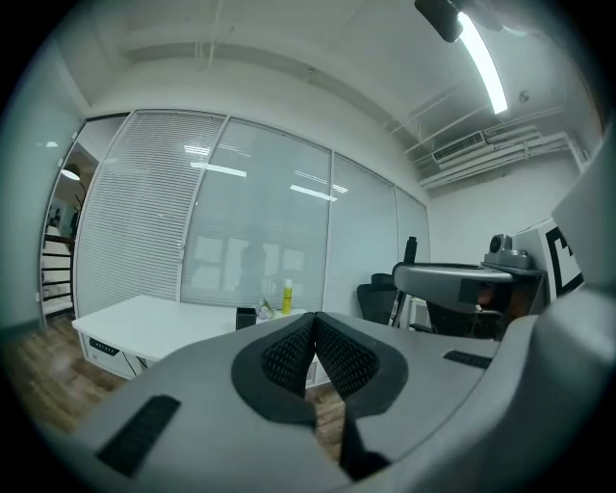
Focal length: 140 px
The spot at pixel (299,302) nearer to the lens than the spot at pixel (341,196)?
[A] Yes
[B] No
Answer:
A
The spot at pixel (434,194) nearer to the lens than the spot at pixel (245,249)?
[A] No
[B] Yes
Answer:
A
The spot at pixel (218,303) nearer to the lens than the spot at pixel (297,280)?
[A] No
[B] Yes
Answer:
B
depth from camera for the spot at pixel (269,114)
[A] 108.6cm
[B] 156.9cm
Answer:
A
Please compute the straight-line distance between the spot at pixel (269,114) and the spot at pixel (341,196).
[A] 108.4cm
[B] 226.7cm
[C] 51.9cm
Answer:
A
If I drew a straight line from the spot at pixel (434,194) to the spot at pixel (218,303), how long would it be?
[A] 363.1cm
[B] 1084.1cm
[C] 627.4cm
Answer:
A
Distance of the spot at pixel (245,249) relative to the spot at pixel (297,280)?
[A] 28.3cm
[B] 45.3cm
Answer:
B
